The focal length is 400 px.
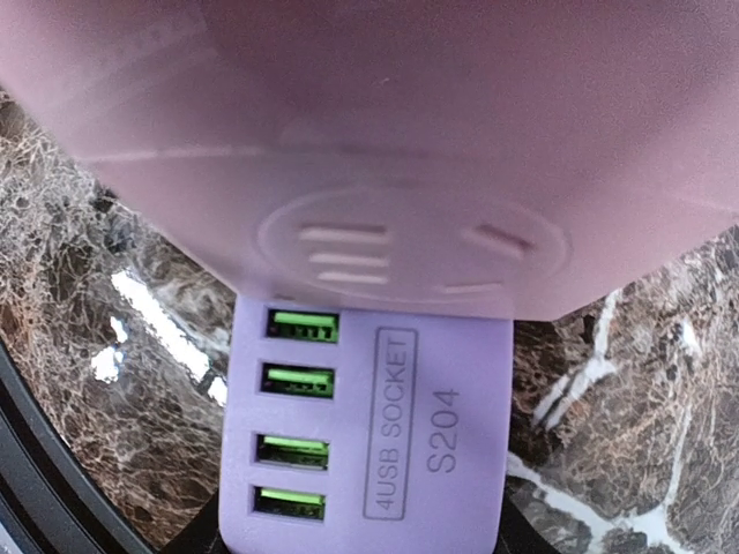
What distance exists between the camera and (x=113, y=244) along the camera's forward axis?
0.107m

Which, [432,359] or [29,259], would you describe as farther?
[29,259]

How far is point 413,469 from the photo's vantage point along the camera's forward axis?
0.217ft

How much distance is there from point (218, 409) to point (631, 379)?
0.123m

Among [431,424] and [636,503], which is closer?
[431,424]

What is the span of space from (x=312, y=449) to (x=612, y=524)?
0.105 m

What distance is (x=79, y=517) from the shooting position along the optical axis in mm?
91

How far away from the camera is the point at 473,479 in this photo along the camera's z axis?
66 millimetres

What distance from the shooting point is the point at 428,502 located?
0.065 metres

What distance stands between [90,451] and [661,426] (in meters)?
0.183

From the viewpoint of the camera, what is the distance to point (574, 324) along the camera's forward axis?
0.340ft

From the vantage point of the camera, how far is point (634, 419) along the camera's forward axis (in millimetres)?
99

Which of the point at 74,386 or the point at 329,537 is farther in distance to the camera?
the point at 74,386

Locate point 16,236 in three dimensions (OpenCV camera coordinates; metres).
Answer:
(-0.126, -0.016, 0.108)

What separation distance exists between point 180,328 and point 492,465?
0.086 meters

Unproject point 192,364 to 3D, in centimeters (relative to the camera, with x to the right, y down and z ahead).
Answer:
(-4.6, 2.4, 10.1)

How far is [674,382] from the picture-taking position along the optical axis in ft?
0.329

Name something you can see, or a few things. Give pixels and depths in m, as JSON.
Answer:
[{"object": "purple strip", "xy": [374, 438], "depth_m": 0.068}]
